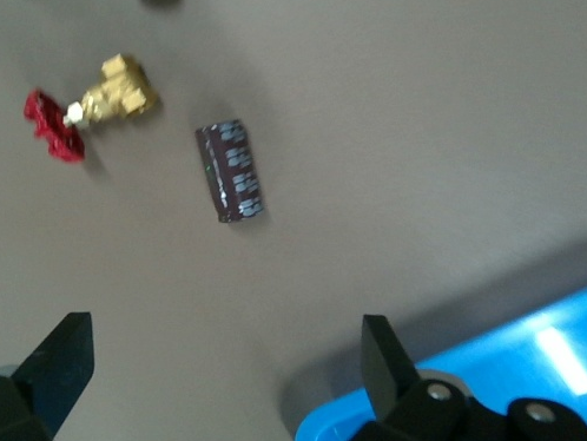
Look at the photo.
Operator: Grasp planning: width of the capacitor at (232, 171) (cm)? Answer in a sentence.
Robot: The capacitor at (232, 171) measures 3.0 centimetres across.
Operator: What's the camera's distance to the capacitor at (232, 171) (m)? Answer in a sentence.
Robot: The estimated depth of the capacitor at (232, 171) from the camera is 0.279 metres.
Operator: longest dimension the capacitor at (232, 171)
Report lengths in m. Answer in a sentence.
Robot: The real-world length of the capacitor at (232, 171) comes to approximately 0.061 metres.
